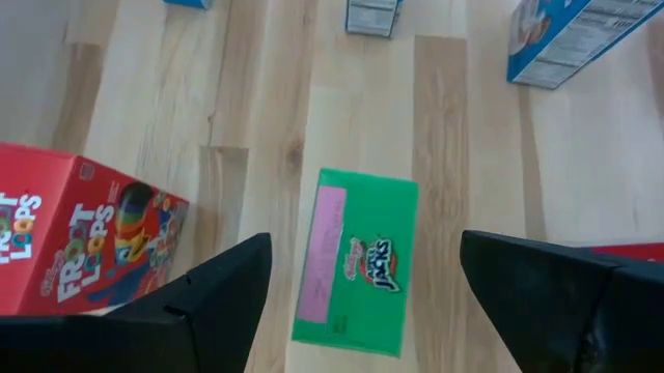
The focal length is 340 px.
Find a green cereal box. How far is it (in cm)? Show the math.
Position in the image: (356, 276)
Edge pixels: (345, 347), (372, 175)
Apparent size = √((372 − 345)² + (347 − 175)²) = 174 px
Physical size ≈ 6.9 cm
Depth = focal length × physical size / apparent size = 340 × 6.9 / 174 = 13.5 cm
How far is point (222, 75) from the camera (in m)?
0.283
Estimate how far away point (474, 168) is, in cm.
27.3
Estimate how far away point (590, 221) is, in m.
0.266
